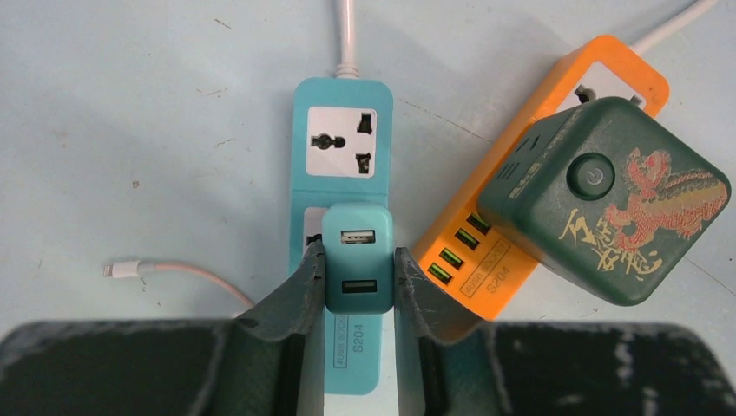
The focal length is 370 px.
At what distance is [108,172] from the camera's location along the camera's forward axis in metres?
0.215

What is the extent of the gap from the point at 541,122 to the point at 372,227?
90mm

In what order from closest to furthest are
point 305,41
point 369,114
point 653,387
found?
1. point 653,387
2. point 369,114
3. point 305,41

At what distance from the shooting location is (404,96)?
0.696ft

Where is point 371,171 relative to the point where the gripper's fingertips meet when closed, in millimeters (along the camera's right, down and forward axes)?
(2, -37, 33)

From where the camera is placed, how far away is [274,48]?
21.1 cm

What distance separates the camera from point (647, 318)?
0.712ft

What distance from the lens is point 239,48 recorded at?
21.1 centimetres

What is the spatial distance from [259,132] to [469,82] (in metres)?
0.122

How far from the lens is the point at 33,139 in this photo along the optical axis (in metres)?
0.214

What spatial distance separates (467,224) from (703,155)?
0.151 metres

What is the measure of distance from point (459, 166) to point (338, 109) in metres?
0.078

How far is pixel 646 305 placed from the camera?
0.216 meters

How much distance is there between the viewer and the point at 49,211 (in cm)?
21.6

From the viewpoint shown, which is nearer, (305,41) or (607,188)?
(607,188)

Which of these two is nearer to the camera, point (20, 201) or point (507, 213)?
point (507, 213)

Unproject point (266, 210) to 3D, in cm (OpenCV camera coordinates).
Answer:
(-6.0, 0.1, 21.5)

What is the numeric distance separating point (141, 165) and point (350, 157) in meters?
0.127

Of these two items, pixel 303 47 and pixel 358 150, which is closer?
pixel 358 150

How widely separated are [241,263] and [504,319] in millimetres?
156

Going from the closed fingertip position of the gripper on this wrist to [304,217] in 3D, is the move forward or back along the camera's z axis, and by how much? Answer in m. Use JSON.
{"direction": "forward", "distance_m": 0.032}

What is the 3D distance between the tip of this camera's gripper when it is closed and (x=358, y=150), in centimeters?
5.7

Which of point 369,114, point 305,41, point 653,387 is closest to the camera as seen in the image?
point 653,387

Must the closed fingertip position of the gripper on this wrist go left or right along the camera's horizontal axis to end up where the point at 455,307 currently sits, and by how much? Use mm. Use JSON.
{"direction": "right", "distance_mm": 21}

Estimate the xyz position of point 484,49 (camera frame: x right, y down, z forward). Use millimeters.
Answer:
(65, -90, 211)

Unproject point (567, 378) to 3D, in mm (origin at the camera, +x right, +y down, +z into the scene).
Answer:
(16, 14, 31)

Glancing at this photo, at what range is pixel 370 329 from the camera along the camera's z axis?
0.133 metres
